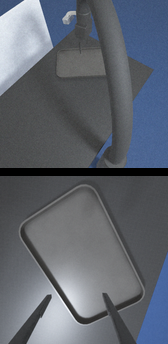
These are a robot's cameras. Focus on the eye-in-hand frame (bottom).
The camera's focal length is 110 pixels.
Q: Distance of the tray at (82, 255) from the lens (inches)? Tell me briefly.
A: The tray at (82, 255) lies at roughly 9.6 inches from the camera.
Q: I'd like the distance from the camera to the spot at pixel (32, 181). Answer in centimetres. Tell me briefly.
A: In this image, the depth of the spot at pixel (32, 181) is roughly 21.9 centimetres.
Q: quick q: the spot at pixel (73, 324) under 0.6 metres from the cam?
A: yes
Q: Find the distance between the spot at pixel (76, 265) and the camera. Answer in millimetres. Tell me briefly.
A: The range from the camera to the spot at pixel (76, 265) is 250 millimetres.
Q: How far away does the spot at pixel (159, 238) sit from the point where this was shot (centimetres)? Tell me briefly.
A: From where the picture was taken, the spot at pixel (159, 238) is about 23.5 centimetres away.
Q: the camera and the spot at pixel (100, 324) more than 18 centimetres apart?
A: yes
